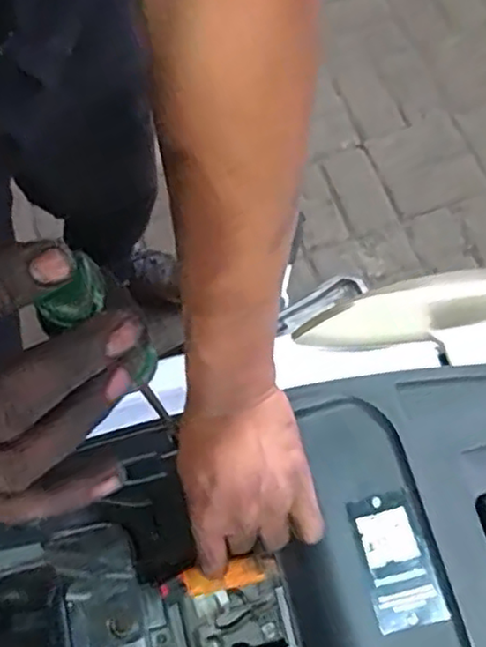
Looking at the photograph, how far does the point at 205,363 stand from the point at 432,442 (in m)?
0.16

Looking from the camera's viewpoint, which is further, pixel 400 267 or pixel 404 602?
pixel 400 267

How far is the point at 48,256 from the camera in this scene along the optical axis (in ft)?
0.69

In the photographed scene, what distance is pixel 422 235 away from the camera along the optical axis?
4.734ft

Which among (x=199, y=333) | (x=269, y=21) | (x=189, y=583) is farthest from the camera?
(x=189, y=583)

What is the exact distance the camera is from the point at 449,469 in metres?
0.43

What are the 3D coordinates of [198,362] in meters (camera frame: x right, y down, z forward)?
(-0.028, 0.026, 0.406)

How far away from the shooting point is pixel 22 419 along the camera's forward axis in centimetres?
20.1

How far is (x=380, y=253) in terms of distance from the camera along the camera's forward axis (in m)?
1.41

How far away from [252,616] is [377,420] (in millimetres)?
284

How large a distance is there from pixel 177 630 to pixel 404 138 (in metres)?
1.25

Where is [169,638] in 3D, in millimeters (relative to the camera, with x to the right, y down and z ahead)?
(-67, 287, 582)

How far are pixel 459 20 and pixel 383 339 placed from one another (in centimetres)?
144.5

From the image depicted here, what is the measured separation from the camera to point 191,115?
11.73 inches

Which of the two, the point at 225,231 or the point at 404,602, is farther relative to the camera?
the point at 404,602

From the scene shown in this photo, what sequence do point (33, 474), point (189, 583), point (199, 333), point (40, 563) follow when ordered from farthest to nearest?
point (40, 563) > point (189, 583) > point (199, 333) > point (33, 474)

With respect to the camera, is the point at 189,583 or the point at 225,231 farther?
the point at 189,583

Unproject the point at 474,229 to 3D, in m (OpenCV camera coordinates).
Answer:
(0.497, -0.197, 1.461)

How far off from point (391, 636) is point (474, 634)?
1.97 inches

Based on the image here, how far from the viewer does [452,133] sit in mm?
1519

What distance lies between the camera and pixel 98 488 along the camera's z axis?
233 mm

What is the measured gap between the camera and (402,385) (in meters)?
0.46

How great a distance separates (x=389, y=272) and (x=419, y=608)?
1.04 m
